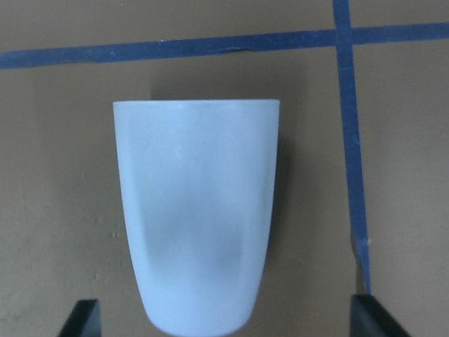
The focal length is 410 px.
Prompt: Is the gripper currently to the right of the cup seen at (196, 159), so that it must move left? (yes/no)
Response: yes

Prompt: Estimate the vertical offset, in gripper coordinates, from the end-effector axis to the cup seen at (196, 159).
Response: It's 0.05 meters up in the gripper's frame.

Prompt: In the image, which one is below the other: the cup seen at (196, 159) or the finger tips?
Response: In the image, the finger tips are below the cup seen at (196, 159).

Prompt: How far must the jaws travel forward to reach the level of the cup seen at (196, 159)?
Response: The cup seen at (196, 159) is 0.03 meters ahead.

